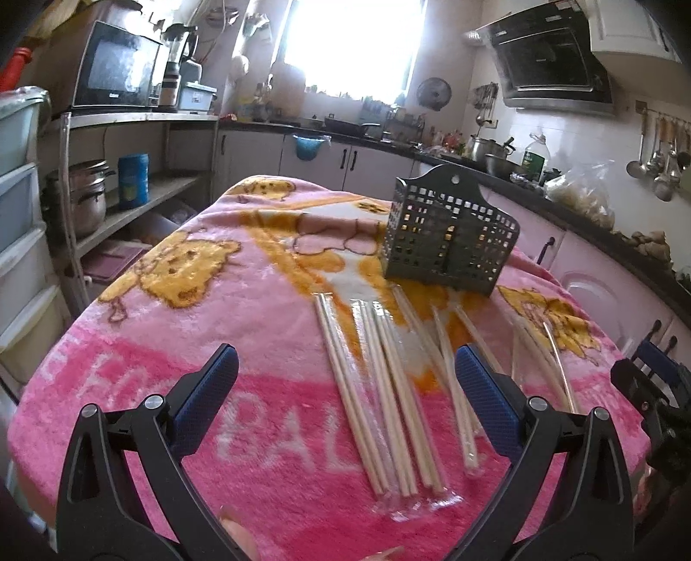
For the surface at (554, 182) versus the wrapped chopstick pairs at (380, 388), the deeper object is the surface at (554, 182).
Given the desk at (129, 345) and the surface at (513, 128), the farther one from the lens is the surface at (513, 128).
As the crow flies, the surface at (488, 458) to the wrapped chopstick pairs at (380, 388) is 101 mm.
